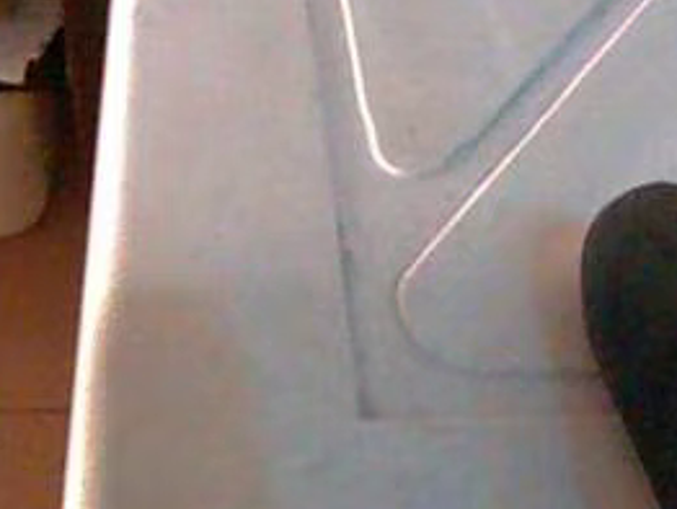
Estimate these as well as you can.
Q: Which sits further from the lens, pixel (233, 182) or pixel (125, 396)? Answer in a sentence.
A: Pixel (233, 182) is further away.
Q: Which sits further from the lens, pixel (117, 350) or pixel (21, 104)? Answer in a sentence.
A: It would be pixel (21, 104).
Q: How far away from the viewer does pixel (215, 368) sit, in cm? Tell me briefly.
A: About 9.9 cm.
